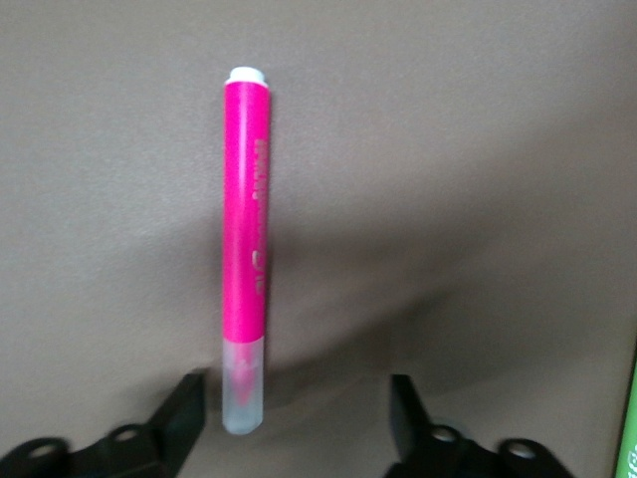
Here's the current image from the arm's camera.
Query: to reach the pink marker the gripper should move how much each direction in its frame
Result: Left by 0.016 meters; up by 0.063 meters; back by 0.027 meters
